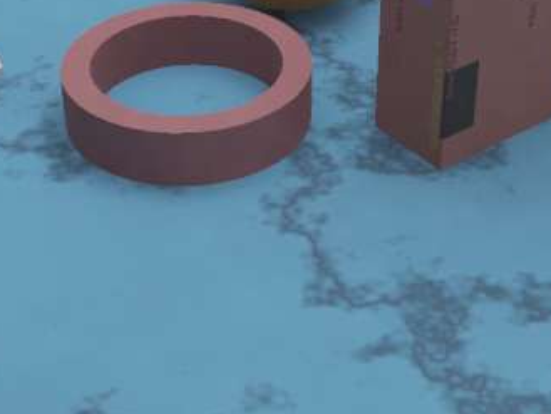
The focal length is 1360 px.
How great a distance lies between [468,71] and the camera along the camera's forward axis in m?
0.494

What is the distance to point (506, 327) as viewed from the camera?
17.55 inches

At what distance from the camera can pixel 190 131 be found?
0.493 meters

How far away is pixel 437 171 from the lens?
514mm

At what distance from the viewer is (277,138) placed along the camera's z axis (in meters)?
0.512

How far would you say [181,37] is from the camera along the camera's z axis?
0.568 metres

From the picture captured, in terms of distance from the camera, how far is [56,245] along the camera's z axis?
479 mm

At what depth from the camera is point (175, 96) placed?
1.827ft

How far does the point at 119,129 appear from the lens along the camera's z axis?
49.8cm
